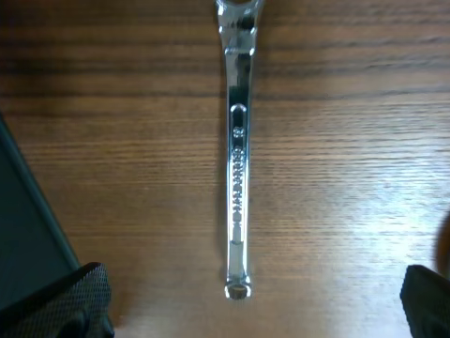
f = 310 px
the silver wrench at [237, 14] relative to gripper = Left by 0.7 cm, up by 7.6 cm, forward by 5.5 cm
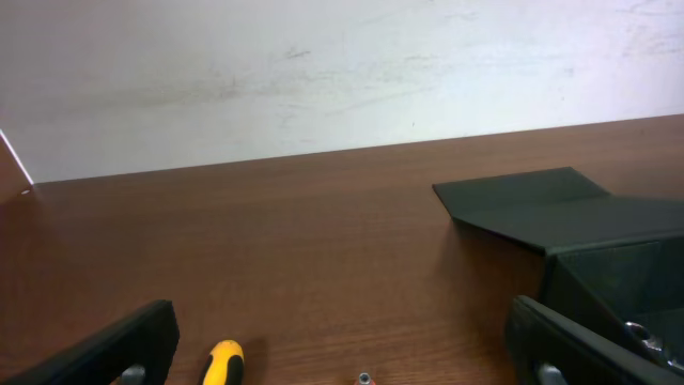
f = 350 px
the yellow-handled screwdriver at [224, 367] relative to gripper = Left by 8.1 cm, down by 14.0 cm, forward by 9.0 cm
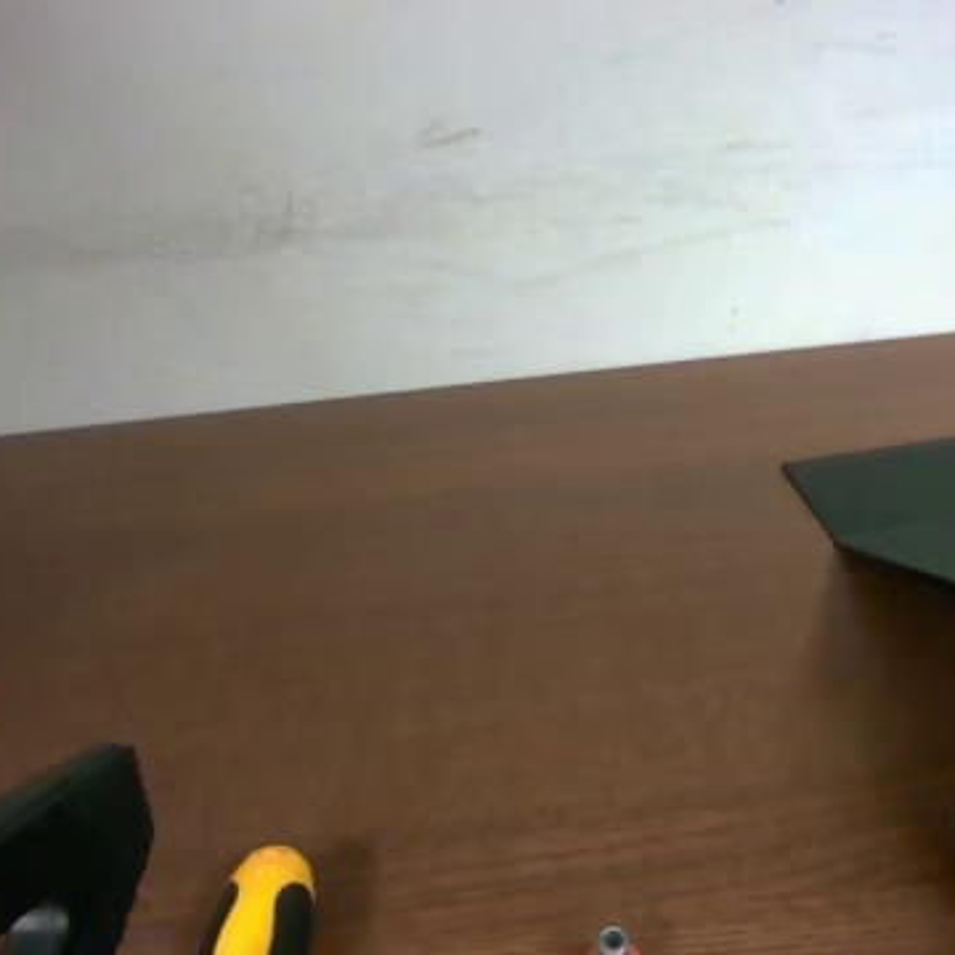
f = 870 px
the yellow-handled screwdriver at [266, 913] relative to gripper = Left by 8.1 cm, down by 14.0 cm, forward by 8.9 cm
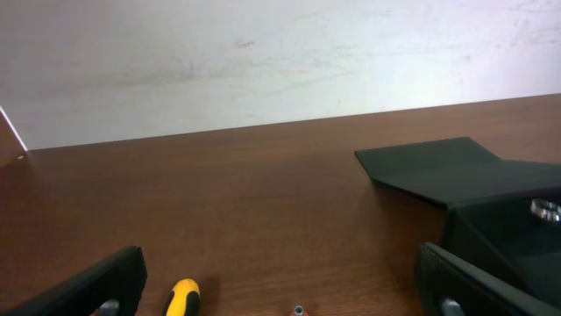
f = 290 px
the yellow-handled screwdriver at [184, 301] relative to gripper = Left by 8.1 cm, down by 14.0 cm, forward by 8.9 cm
